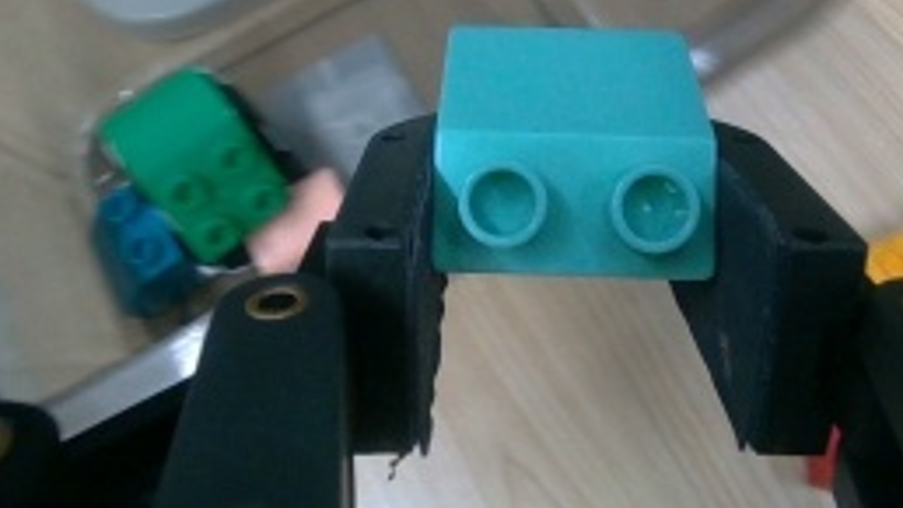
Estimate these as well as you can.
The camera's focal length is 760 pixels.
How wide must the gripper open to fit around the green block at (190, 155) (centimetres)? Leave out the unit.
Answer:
3.5
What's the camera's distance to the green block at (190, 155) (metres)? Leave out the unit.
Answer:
0.230
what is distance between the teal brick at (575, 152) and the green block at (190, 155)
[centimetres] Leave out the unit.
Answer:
17.1
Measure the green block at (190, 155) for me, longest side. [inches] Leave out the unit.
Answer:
2.0
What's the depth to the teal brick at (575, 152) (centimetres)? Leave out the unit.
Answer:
9.1
